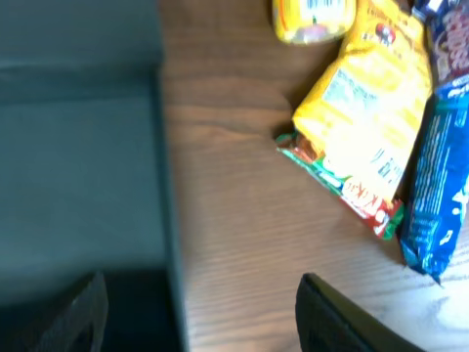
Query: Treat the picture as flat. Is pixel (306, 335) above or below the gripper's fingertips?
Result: Below.
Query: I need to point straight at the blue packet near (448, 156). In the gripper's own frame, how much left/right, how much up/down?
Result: 204 mm to the right; 26 mm down.
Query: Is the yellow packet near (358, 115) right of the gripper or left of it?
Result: Right.
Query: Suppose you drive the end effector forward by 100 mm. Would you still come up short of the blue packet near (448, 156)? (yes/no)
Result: Yes.
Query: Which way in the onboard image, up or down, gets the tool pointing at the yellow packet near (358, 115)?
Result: Up.
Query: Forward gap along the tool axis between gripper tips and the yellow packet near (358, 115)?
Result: Approx. 158 mm.
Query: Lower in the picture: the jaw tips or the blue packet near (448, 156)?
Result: The jaw tips.
